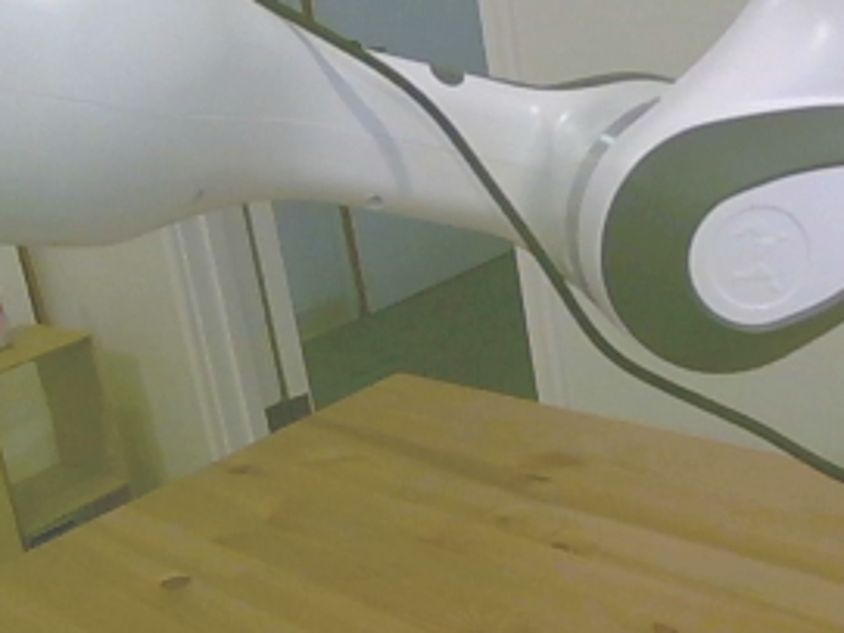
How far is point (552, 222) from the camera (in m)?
0.468
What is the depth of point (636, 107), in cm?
43.9
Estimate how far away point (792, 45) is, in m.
0.405
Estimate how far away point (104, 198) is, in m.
0.356
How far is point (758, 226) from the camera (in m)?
0.387
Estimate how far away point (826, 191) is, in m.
0.388
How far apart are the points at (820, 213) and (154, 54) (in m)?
0.207
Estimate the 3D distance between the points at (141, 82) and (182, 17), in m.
0.026
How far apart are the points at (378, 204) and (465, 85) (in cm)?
5.9
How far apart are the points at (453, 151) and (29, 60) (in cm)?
18.4
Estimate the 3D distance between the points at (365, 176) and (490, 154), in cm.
5.1
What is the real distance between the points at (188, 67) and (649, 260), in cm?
15.2
